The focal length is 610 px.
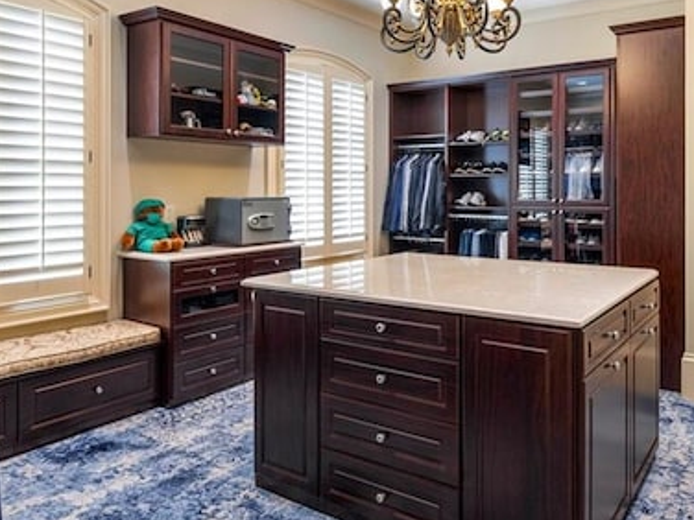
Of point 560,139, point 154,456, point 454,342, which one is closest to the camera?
point 454,342

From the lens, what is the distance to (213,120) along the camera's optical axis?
4141 millimetres

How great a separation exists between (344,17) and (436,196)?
6.07 feet

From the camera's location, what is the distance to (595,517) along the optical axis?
6.40 feet

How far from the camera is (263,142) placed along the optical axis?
4.44 meters

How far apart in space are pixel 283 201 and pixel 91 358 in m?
1.68

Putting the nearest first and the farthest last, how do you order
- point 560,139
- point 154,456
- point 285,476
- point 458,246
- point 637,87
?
1. point 285,476
2. point 154,456
3. point 637,87
4. point 560,139
5. point 458,246

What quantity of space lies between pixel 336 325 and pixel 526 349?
759 mm

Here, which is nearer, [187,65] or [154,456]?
[154,456]

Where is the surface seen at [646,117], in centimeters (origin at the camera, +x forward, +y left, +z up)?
(373, -195, 93)

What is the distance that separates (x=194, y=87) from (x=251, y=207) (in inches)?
34.2

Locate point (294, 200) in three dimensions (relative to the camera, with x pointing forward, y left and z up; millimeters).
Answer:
(5100, 420, 506)

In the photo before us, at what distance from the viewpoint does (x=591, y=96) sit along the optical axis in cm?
471

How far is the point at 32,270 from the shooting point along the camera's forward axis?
3607 mm

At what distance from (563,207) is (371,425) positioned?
3.22m

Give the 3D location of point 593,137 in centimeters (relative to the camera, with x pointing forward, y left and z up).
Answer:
(470, -199, 99)

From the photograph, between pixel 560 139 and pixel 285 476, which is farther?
pixel 560 139

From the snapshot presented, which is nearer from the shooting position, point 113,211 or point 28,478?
point 28,478

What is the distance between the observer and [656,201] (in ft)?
12.3

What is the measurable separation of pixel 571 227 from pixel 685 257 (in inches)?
50.0

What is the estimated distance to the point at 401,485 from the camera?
224 centimetres

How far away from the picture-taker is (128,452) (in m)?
3.20

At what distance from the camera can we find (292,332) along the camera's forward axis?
2494 mm
